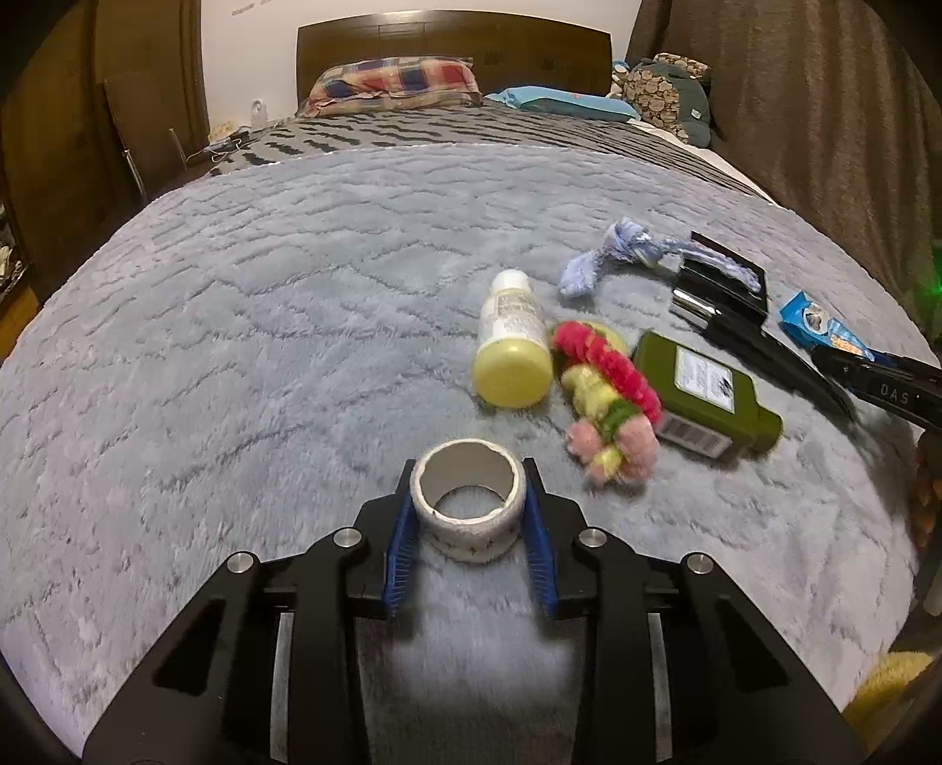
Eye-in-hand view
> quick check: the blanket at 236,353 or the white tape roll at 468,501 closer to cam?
The white tape roll
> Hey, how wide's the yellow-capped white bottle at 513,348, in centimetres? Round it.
3 cm
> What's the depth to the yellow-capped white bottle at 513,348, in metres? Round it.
0.13 m
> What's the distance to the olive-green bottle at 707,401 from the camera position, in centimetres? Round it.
12 cm
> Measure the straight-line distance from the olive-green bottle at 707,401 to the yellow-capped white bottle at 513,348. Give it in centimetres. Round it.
8 cm
